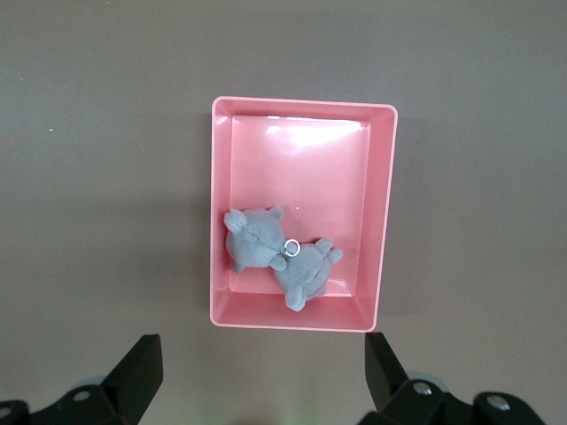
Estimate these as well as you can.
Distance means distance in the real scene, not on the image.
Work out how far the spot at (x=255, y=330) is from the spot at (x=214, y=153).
Approximately 323 mm
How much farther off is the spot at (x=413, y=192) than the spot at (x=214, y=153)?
Approximately 101 mm
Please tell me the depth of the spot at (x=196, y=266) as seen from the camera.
Approximately 584 mm
